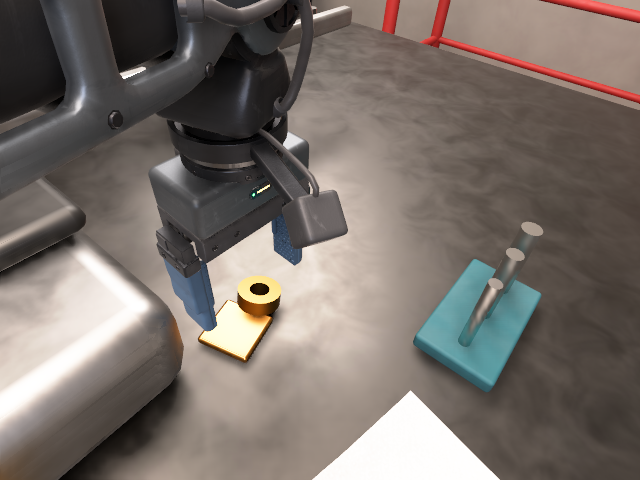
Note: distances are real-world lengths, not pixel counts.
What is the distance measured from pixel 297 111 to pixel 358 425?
1.835 ft

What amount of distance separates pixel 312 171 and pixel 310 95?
0.832ft

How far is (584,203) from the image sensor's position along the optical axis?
59.8 cm

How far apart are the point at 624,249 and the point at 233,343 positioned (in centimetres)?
49.9

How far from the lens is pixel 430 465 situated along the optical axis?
327 mm

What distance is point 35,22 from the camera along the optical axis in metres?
0.104

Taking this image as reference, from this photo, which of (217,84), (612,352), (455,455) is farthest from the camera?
(612,352)

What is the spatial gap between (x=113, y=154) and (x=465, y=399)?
567 millimetres

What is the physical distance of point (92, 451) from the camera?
0.323m

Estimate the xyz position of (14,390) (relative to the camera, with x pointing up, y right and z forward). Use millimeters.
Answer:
(-92, -187, 255)

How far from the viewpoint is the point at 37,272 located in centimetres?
32.0

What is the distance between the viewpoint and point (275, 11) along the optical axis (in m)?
0.169

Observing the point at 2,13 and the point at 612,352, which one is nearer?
the point at 2,13

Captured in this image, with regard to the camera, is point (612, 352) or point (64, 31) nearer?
point (64, 31)

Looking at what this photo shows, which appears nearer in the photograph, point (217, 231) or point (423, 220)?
point (217, 231)

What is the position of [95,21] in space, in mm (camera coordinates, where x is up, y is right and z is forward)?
(58, -59, 109)

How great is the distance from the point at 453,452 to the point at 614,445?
5.61 inches

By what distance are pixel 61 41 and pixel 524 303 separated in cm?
44.6

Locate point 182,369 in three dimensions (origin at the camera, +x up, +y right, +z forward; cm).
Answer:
(-11.7, -12.5, 37.6)

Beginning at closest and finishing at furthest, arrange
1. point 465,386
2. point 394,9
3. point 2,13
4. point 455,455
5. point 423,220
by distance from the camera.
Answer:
1. point 2,13
2. point 455,455
3. point 465,386
4. point 423,220
5. point 394,9

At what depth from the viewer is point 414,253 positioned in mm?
503

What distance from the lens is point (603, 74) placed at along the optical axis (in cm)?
167.6

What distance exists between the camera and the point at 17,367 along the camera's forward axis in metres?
0.264
